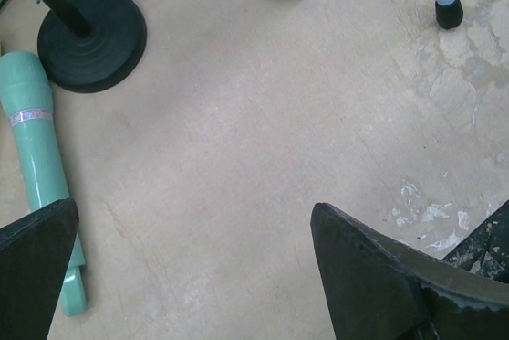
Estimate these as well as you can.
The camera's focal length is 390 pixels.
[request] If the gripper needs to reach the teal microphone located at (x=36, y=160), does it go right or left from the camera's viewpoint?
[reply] left
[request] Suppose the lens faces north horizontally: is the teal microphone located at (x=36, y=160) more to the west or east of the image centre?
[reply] west
